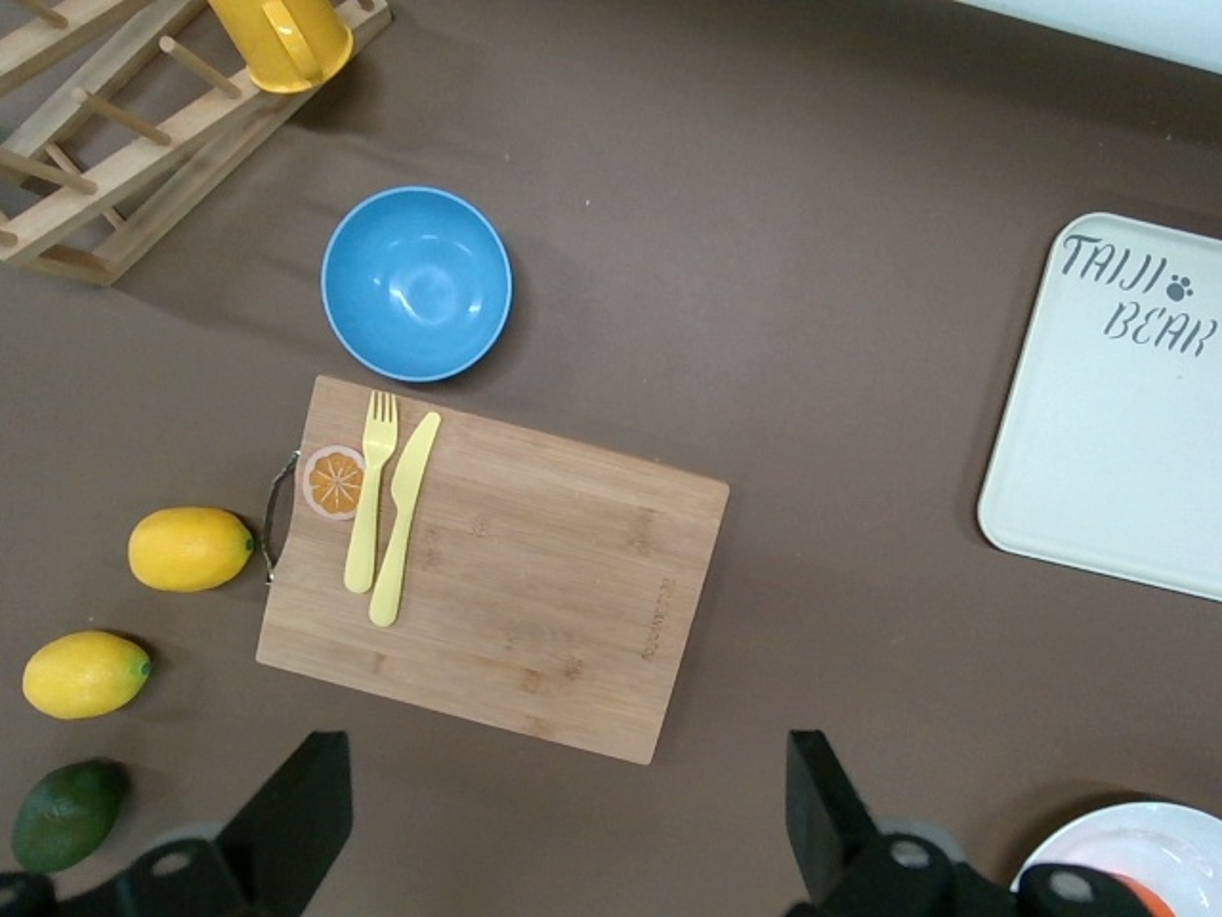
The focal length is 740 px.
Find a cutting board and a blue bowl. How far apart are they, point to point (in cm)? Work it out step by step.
Cutting board: at (558, 553), depth ≈ 57.8 cm
Blue bowl: at (417, 281), depth ≈ 56.0 cm
Offset across the image ≈ 23.3 cm
Depth offset = 57.8 - 56.0 = 1.8 cm
Straight-line distance = sqrt(offset across the image^2 + depth offset^2) = sqrt(23.3^2 + 1.8^2) = 23.4 cm
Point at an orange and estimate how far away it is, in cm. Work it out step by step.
Pixel: (333, 476)
Opposite edges: (333, 446), (333, 518)
Apparent span = 518 - 446 = 72 px
Physical span ≈ 5.7 cm
Distance from the camera = focal length * physical span / apparent span = 740 * 5.7 / 72 = 58.6 cm
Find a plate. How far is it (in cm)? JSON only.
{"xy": [1165, 845], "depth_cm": 59.5}
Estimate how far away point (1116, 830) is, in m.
0.590
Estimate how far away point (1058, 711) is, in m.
0.603
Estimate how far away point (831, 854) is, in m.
0.116
